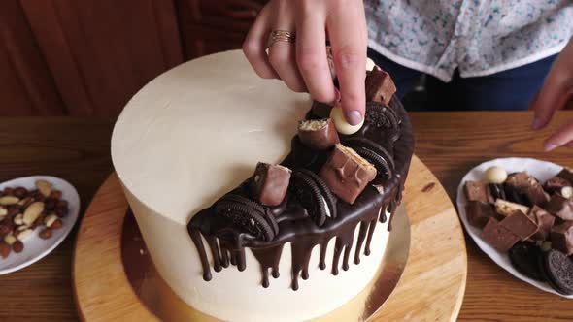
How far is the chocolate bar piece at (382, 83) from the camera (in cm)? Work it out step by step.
Edge pixels: (376, 66), (377, 102)
Actual size ≈ 2.9 cm
Size in the image = √((377 − 376)² + (102 − 66)²) = 36 px
Focal length ≈ 400 px
Distance = focal length × actual size ÷ size in the image = 400 × 2.9 ÷ 36 = 32.2 cm
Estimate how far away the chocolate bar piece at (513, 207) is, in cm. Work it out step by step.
Edge pixels: (494, 204), (527, 213)
Actual size ≈ 3.3 cm
Size in the image = √((527 − 494)² + (213 − 204)²) = 34 px
Distance = focal length × actual size ÷ size in the image = 400 × 3.3 ÷ 34 = 38.8 cm
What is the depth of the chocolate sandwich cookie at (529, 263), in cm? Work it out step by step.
Edge pixels: (526, 240), (526, 276)
Actual size ≈ 3.3 cm
Size in the image = 276 − 240 = 36 px
Distance = focal length × actual size ÷ size in the image = 400 × 3.3 ÷ 36 = 36.7 cm
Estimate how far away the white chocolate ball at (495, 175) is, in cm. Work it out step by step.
Edge pixels: (483, 175), (507, 175)
Actual size ≈ 2.5 cm
Size in the image = 507 − 483 = 24 px
Distance = focal length × actual size ÷ size in the image = 400 × 2.5 ÷ 24 = 41.7 cm
